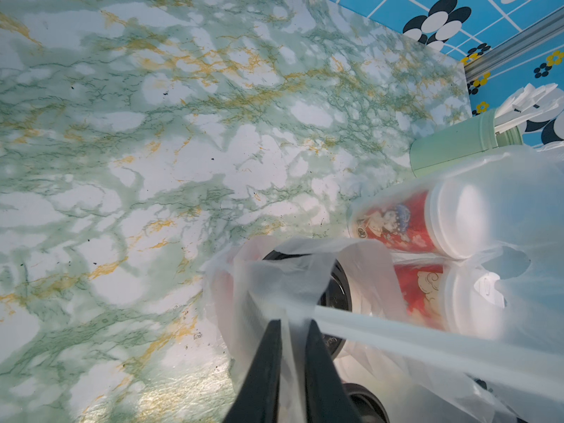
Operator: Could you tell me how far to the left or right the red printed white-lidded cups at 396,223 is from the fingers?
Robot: Right: 153 mm.
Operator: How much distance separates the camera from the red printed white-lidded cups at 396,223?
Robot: 330 mm.
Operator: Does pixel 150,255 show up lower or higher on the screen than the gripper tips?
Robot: Higher.
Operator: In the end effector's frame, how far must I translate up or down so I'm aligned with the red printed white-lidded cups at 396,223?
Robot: Down: 89 mm.
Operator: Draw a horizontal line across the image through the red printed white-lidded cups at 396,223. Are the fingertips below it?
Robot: Yes.
